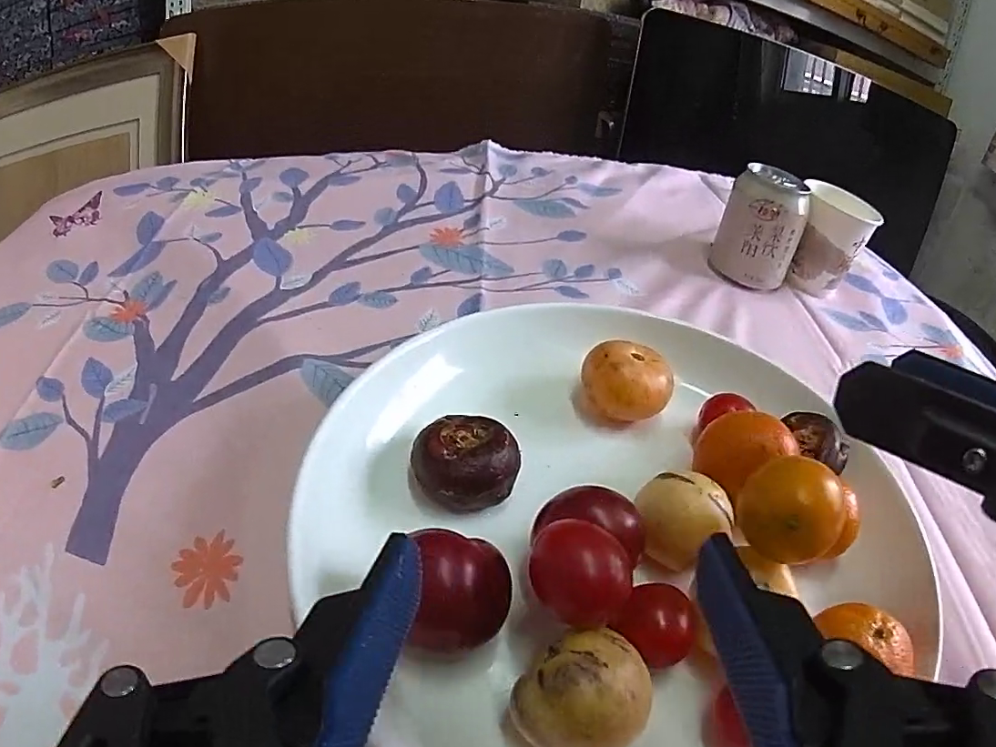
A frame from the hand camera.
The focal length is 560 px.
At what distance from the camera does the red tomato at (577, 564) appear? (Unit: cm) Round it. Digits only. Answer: 15
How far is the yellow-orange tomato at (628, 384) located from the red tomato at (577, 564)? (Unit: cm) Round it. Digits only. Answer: 11
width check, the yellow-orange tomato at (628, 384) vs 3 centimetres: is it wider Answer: Yes
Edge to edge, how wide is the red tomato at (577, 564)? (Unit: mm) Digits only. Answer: 32
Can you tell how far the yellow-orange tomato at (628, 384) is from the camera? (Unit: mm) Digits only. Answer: 247
